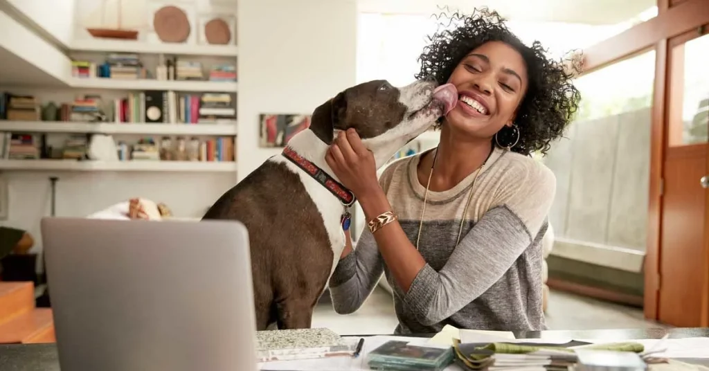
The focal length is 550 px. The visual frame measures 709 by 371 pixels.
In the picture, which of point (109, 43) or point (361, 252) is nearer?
point (361, 252)

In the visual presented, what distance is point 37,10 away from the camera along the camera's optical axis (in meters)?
4.85

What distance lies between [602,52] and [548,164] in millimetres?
1399

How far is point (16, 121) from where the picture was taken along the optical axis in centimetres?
553

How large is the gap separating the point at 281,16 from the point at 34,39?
233 centimetres

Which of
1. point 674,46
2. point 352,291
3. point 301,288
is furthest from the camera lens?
point 674,46

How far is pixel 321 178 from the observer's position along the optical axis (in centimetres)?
121

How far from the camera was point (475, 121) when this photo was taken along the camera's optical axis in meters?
1.44

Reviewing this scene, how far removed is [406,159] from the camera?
169cm

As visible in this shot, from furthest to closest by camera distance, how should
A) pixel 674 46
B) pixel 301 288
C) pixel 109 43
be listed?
pixel 109 43
pixel 674 46
pixel 301 288

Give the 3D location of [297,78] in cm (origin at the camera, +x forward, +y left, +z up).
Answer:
(588, 61, 115)

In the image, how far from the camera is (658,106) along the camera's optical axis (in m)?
4.61

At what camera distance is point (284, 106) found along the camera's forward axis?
5898 mm

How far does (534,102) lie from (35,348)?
1380 mm

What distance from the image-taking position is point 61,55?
5402 mm

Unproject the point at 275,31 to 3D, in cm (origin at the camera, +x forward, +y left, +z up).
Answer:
(585, 84, 165)

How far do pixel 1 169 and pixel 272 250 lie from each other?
18.7 ft

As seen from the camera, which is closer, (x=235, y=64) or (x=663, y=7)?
(x=663, y=7)

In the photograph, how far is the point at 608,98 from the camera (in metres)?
5.68

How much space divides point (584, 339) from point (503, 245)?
0.94 ft

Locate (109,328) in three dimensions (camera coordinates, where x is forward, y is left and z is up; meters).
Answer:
(0.62, 0.28, -0.16)

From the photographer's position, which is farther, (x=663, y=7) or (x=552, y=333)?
(x=663, y=7)

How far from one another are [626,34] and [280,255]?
501cm
